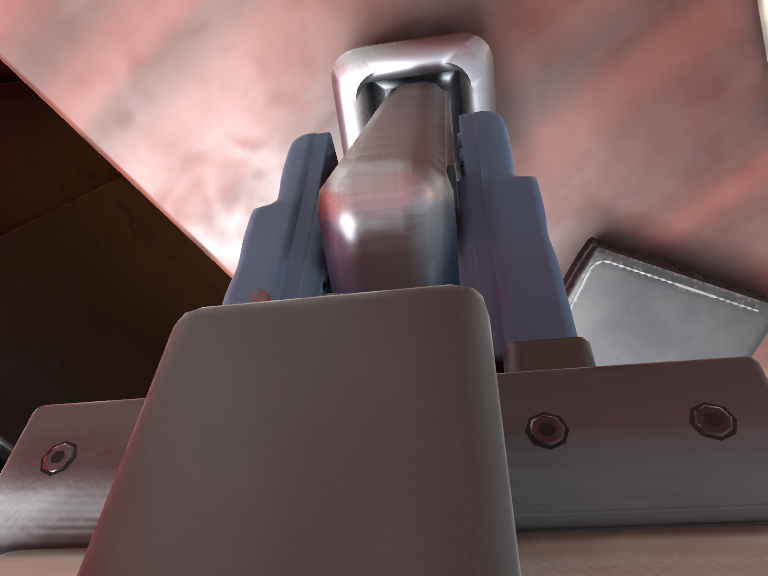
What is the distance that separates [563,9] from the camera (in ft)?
0.774

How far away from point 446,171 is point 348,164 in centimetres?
1.9

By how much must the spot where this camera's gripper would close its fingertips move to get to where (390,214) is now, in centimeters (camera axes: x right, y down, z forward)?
(-0.3, 1.8, -5.1)

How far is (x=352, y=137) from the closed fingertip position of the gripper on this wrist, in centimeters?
8.1

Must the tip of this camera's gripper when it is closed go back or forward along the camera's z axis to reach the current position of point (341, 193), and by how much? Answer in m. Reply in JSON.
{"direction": "back", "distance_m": 0.050}

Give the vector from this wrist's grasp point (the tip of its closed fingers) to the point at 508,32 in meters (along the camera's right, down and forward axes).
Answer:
(0.046, -0.072, 0.086)

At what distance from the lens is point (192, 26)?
0.251m

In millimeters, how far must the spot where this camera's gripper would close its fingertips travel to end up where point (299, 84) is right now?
124

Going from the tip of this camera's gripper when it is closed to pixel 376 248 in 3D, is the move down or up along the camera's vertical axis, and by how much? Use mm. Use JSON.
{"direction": "down", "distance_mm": 24}

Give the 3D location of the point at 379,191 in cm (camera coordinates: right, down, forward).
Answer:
(-0.1, -1.7, 10.4)

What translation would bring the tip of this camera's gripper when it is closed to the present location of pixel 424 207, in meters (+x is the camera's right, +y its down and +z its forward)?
(0.002, 0.017, -0.051)

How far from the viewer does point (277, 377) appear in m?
0.052

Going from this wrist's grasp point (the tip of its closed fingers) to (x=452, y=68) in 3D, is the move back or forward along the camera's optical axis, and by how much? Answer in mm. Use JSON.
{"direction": "forward", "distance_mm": 63}

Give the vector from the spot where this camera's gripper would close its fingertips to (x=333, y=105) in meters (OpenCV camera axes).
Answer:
(-0.027, -0.049, 0.104)

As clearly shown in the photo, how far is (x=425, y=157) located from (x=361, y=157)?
1.2 centimetres

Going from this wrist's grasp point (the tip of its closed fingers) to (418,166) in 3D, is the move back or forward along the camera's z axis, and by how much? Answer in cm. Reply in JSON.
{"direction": "back", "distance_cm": 4.9}

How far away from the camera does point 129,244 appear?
58.8cm

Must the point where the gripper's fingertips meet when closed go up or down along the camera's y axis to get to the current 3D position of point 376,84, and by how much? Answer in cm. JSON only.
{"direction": "up", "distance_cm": 5.2}

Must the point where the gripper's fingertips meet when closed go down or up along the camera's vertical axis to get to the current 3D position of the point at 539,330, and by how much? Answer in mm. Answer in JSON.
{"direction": "down", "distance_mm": 37}

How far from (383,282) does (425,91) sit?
0.384 feet
